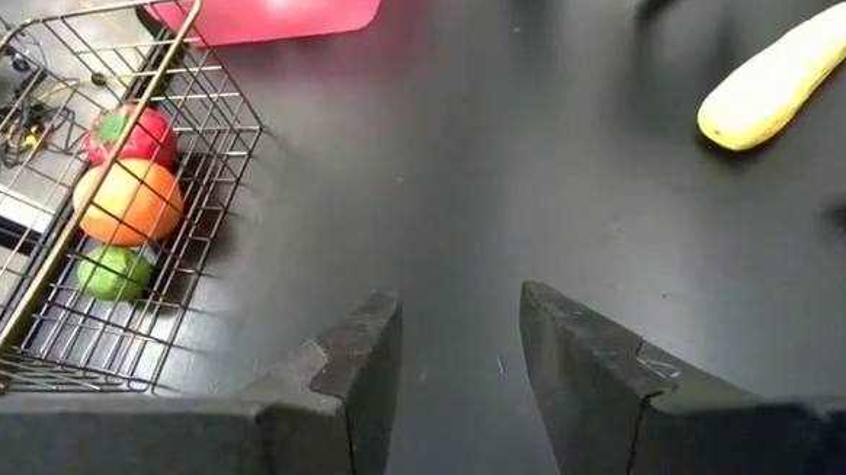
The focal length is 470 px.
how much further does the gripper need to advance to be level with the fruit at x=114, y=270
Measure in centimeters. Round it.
19cm.
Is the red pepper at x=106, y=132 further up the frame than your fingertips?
Yes.
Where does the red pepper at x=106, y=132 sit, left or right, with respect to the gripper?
Left.
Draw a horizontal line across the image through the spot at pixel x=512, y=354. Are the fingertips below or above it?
Above.
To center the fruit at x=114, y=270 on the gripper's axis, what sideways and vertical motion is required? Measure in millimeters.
Left 219mm / down 87mm.
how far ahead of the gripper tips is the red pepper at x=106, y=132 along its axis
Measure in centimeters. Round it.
29cm.
